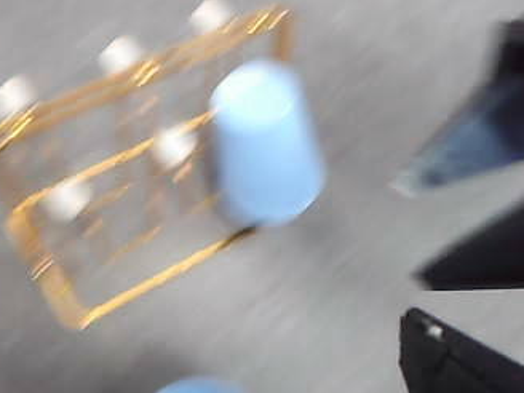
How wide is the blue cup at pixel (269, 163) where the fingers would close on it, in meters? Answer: 0.077 m
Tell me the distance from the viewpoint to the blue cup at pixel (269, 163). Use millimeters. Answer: 523 mm
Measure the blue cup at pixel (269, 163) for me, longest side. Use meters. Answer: 0.131 m
